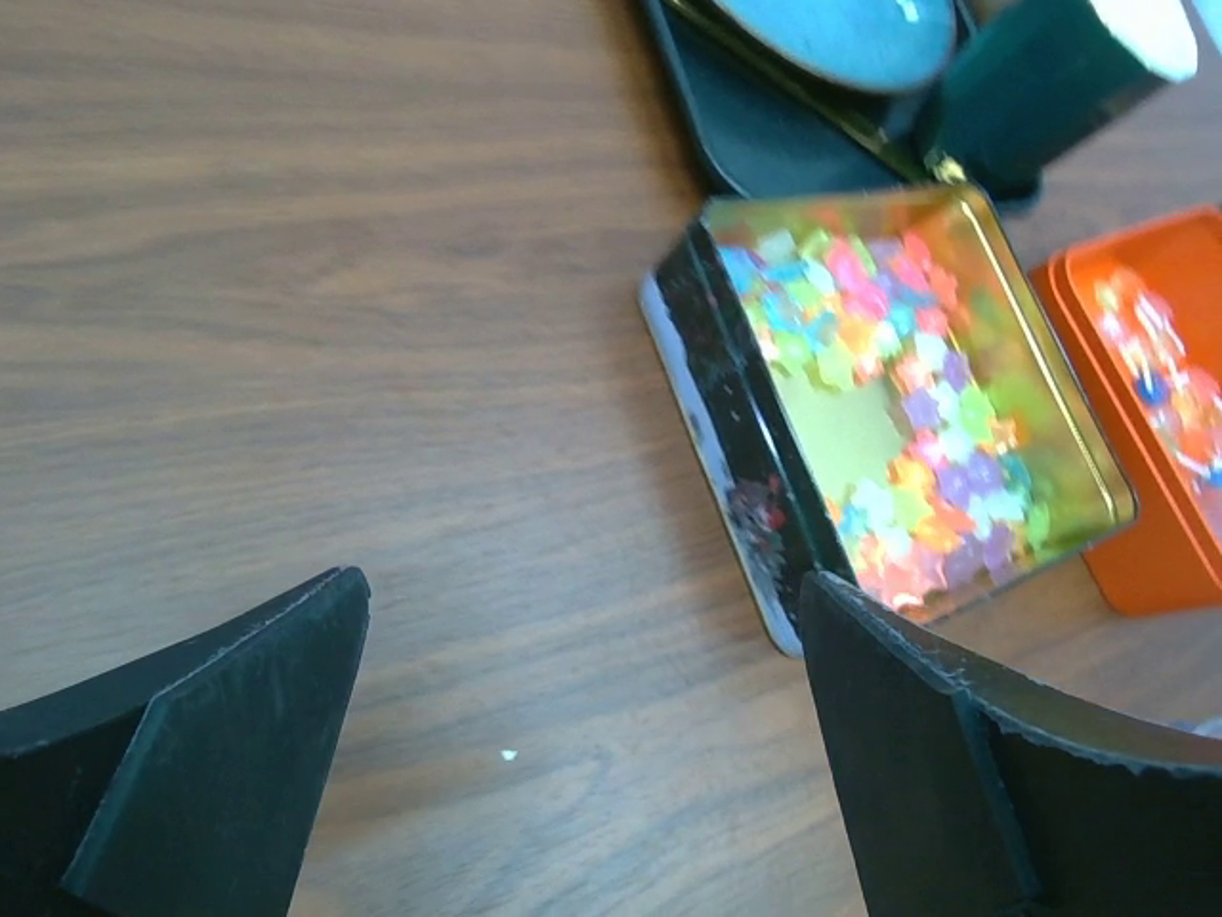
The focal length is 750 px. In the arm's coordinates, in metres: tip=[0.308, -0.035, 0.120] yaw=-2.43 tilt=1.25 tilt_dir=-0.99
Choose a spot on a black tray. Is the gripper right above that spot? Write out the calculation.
Black tray: at (764, 125)
Spot straight below the gripper: (473, 655)
Error right in the picture ≈ 0.130 m
Error up in the picture ≈ 0.271 m
Picture right, in the arm's axes = (cos(yaw), sin(yaw)) = (cos(-2.43), sin(-2.43)) = (-0.757, -0.653)
Picture up, in the arm's axes = (-sin(yaw), cos(yaw)) = (0.653, -0.757)
Move = error right × picture right + error up × picture up = 0.130 × (-0.757, -0.653) + 0.271 × (0.653, -0.757) = (0.079, -0.290) m
Goal = tip + move = (0.308, -0.035) + (0.079, -0.290) = (0.387, -0.325) m
Distance to move = √(0.079² + (-0.290)²) = 0.301 m
Lined up (within 0.02 m)? 0.301 ≥ 0.02, so no
